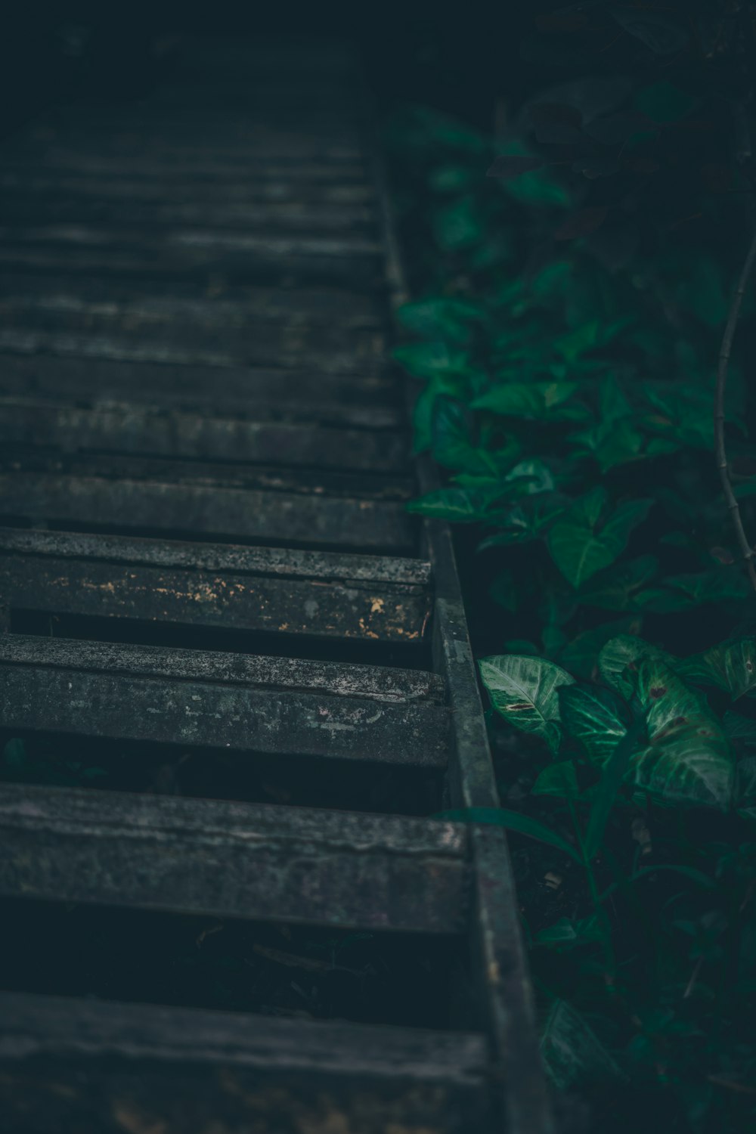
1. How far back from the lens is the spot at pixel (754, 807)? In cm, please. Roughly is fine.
68cm
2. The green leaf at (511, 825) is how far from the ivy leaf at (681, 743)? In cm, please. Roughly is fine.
15cm
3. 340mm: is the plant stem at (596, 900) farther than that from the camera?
yes
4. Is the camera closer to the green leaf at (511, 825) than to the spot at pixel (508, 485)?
yes
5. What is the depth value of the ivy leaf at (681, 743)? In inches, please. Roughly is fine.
27in
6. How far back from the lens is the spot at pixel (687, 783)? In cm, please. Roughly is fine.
66cm
